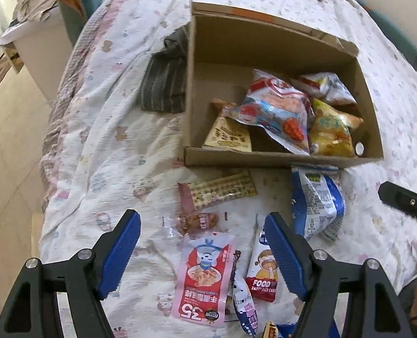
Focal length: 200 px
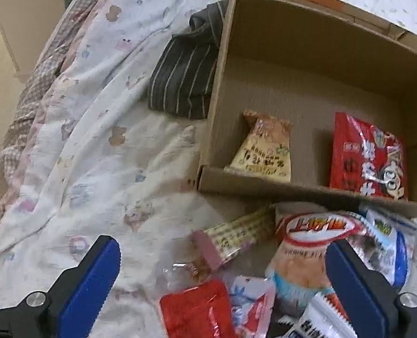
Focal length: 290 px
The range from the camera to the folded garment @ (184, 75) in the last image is 0.313 meters.
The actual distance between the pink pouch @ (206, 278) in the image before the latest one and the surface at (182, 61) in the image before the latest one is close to 0.311 meters.
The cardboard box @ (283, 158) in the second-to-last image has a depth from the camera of 0.197 meters.
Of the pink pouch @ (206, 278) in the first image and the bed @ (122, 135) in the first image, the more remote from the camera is the bed.
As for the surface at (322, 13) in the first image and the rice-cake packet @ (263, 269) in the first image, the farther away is the surface at (322, 13) in the first image.
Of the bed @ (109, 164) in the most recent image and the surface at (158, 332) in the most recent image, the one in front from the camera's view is the surface at (158, 332) in the most recent image.
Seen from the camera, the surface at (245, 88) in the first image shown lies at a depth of 0.306 meters.
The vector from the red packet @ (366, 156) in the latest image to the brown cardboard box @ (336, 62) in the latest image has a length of 0.122 meters.
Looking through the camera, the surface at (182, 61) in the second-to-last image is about 0.291 meters away.
